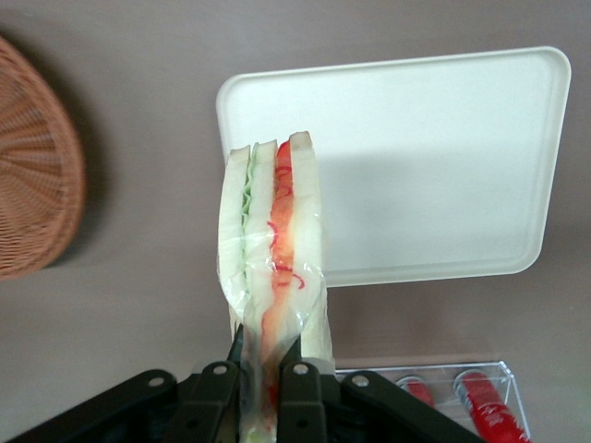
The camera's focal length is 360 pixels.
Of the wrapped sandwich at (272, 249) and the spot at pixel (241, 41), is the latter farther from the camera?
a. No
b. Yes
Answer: b. Yes
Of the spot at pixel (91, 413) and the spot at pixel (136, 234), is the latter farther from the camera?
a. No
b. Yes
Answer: b. Yes
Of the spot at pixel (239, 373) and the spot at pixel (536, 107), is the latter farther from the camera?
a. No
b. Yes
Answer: b. Yes
